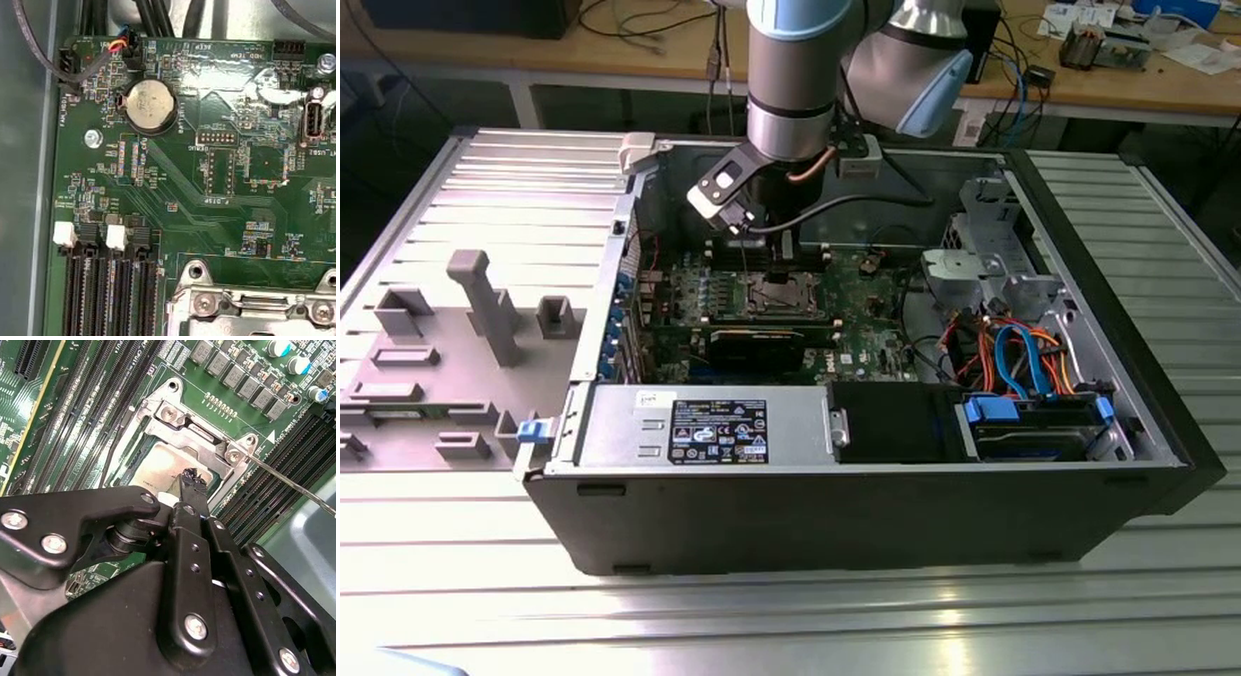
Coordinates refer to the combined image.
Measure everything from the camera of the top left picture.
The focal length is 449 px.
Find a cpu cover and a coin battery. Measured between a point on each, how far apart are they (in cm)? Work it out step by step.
Cpu cover: at (257, 311), depth ≈ 17.5 cm
Coin battery: at (152, 104), depth ≈ 17.9 cm
Gap in the image plane ≈ 9.2 cm
Depth gap = 17.9 - 17.5 = 0.4 cm
Distance = sqrt(gap in the image plane^2 + depth gap^2) = sqrt(9.2^2 + 0.4^2) = 9.2 cm
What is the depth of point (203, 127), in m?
0.18
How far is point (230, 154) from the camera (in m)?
0.18
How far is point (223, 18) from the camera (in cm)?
20.0
